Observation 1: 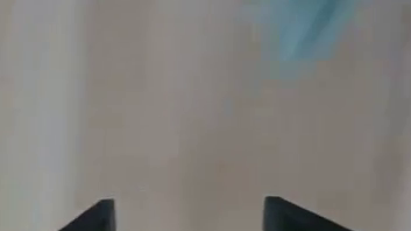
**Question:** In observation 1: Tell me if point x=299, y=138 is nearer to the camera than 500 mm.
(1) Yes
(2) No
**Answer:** 1

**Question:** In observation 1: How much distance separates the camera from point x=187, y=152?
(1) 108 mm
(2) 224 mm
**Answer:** 2

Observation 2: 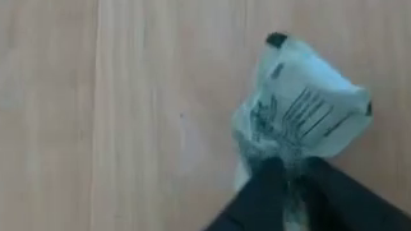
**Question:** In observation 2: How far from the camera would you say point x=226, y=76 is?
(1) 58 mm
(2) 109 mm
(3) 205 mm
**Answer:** 2

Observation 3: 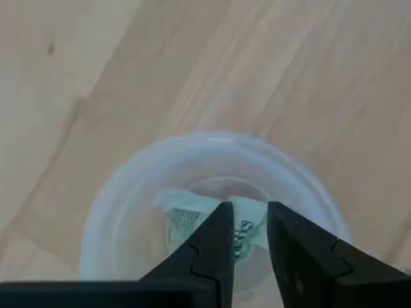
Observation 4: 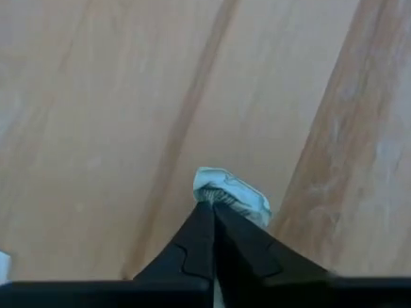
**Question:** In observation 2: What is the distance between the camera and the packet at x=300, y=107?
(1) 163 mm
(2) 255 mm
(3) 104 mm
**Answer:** 3

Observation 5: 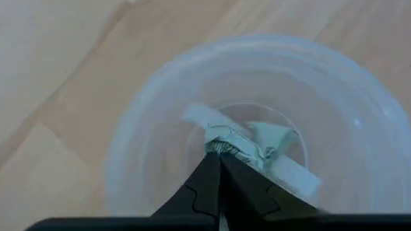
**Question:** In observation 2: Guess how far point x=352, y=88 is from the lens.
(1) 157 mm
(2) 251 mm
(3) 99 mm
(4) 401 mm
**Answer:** 3

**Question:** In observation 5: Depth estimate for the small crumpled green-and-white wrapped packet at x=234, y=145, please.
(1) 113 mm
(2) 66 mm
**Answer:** 1

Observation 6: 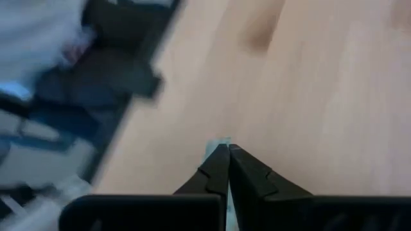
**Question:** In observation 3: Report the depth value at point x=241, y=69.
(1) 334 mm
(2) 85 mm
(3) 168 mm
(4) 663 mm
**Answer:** 3

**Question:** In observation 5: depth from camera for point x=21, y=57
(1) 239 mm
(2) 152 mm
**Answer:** 2

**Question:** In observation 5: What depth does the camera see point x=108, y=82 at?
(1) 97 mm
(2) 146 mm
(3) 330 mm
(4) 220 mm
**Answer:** 2

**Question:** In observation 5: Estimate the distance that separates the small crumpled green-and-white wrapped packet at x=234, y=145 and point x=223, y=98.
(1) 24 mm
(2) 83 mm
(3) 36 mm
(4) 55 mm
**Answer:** 3

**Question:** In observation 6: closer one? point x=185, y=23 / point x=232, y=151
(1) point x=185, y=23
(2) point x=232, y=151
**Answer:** 2

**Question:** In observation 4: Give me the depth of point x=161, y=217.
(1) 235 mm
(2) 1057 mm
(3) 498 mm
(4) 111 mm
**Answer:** 4

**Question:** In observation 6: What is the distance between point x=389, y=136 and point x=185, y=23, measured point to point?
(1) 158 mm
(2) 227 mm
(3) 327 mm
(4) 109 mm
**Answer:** 1

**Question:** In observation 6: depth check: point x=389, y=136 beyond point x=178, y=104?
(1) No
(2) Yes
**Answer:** 1

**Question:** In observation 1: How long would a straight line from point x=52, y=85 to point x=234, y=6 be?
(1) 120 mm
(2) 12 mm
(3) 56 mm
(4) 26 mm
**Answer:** 1

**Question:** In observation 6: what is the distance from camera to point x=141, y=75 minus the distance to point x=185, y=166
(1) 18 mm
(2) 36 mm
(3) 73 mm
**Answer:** 2

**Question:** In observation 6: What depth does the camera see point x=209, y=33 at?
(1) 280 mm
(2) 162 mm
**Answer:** 2

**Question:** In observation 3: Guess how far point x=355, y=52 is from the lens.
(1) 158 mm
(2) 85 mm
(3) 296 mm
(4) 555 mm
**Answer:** 1

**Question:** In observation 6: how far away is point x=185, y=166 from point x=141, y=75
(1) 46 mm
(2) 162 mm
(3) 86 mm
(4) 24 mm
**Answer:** 3

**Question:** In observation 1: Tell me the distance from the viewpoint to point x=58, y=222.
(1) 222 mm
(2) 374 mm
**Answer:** 1

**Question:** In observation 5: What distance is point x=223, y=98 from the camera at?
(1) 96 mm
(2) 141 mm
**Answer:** 2

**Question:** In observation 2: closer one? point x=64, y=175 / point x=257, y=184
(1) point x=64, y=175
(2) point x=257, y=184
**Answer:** 2

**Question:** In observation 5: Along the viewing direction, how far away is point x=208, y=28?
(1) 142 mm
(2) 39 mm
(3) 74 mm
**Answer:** 1

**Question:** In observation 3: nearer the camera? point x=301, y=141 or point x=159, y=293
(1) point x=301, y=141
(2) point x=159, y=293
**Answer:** 2

